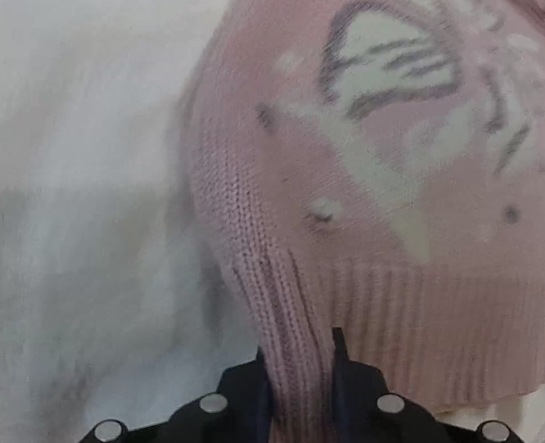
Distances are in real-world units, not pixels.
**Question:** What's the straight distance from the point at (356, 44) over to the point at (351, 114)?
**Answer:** about 4.2 centimeters

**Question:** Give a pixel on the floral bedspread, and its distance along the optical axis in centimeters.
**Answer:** no floral bedspread in view

